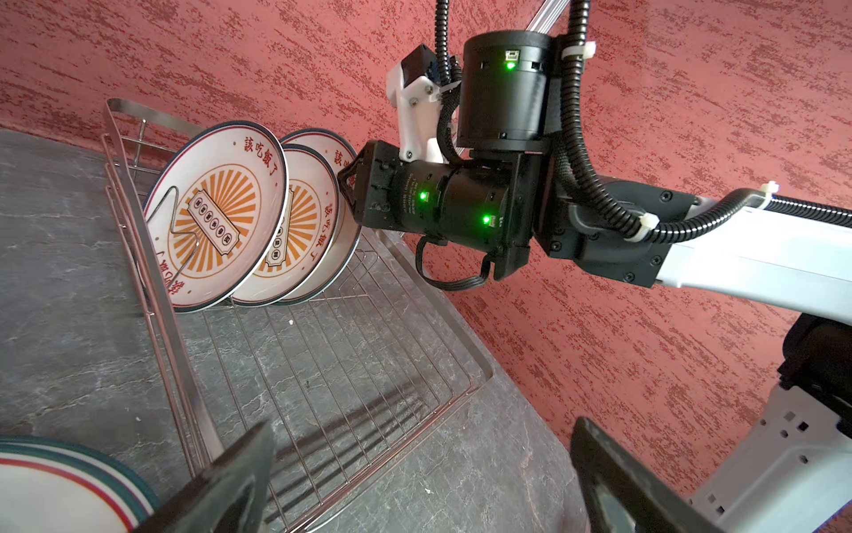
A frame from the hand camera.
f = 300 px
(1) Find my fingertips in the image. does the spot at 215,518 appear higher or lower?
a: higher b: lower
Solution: b
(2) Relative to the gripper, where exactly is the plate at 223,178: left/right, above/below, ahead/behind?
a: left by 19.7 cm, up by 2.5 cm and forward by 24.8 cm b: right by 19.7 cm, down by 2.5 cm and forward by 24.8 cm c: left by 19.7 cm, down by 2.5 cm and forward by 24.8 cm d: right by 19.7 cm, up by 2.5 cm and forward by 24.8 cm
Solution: a
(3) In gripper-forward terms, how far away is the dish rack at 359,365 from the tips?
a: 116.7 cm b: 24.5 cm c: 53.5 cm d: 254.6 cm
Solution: b
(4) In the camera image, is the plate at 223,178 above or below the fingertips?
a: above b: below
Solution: a
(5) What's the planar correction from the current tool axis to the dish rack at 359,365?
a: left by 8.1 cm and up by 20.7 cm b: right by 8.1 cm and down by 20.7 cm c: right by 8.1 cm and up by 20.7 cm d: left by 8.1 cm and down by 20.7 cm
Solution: d
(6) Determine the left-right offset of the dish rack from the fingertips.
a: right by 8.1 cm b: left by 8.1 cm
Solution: b
